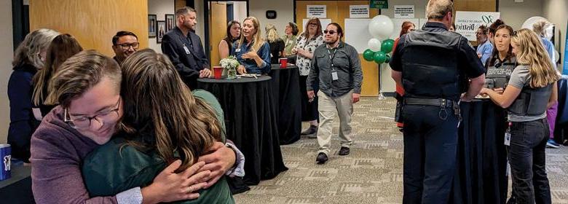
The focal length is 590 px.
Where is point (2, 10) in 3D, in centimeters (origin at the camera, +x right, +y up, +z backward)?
(-213, 69, -446)

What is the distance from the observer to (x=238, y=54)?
6.15m

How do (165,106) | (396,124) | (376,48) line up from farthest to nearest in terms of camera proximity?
(376,48) → (396,124) → (165,106)

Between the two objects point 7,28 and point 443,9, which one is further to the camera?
point 7,28

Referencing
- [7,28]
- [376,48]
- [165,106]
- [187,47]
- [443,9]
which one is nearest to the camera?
[165,106]

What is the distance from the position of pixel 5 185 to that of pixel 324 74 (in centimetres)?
403

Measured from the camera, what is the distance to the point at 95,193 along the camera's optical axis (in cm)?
142

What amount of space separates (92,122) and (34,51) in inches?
85.9

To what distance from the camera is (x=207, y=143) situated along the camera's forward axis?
1.53 m

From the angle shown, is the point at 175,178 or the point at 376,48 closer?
the point at 175,178

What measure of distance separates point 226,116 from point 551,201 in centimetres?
251

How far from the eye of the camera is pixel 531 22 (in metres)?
8.66

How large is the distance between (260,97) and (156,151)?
11.5ft

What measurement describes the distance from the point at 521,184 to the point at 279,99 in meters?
3.57

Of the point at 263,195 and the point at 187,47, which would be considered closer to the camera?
the point at 263,195

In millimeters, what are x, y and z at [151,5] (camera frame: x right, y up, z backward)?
(-2098, 1523, -9312)

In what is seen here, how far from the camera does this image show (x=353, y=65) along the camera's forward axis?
5758 mm

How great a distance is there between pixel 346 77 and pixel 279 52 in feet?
9.75

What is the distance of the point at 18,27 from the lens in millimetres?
4551

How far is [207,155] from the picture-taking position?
1.57 m

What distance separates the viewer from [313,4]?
12.0 meters

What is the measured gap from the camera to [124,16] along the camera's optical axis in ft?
16.2

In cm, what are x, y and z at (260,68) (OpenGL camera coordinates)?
(-24, 35, -603)
